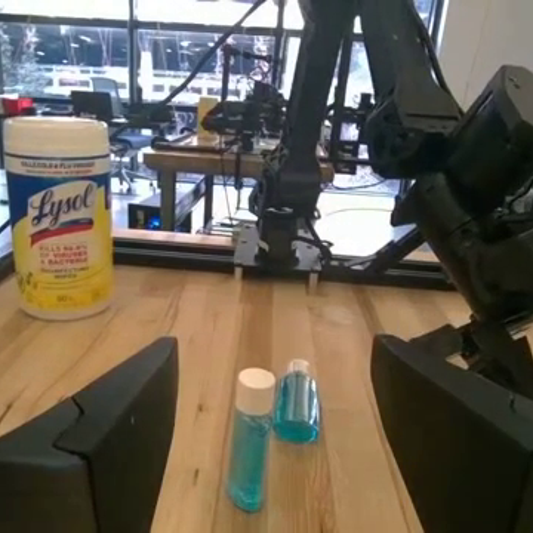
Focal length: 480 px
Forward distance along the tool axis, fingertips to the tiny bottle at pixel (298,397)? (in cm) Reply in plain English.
In the pointing direction, the distance still to close between the jaws and the tiny bottle at pixel (298,397) is 23.6 cm.

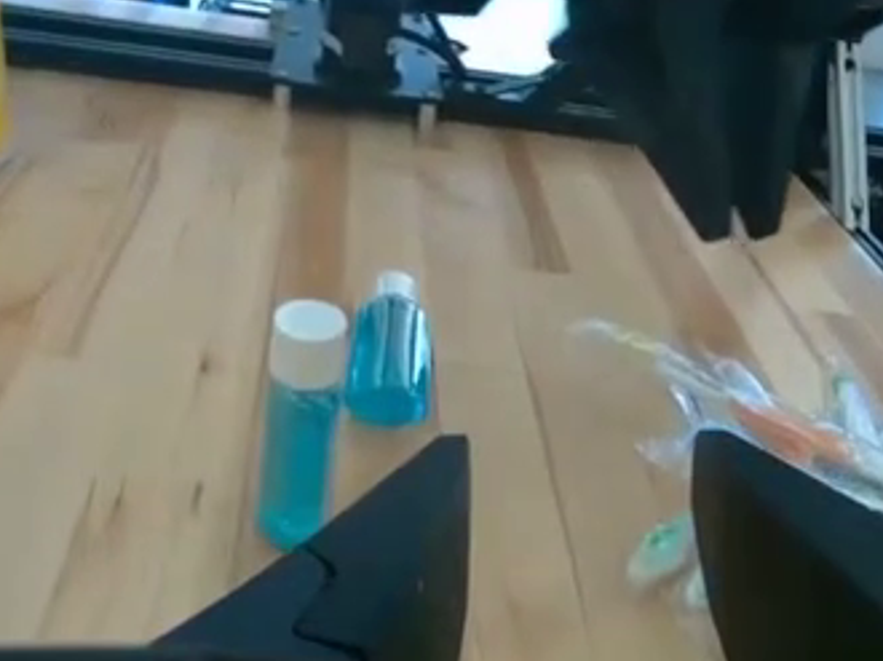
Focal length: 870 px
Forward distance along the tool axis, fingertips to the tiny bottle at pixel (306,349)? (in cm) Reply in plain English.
In the pointing direction, the distance still to close between the jaws and the tiny bottle at pixel (306,349) is 14.6 cm.

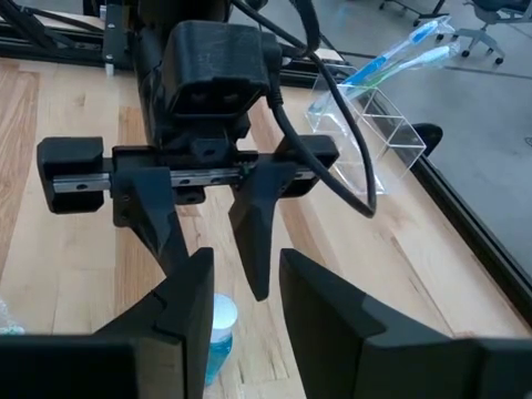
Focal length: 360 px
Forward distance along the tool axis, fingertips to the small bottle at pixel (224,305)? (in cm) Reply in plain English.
In the pointing direction, the distance still to close between the jaws and the small bottle at pixel (224,305) is 7.7 cm.

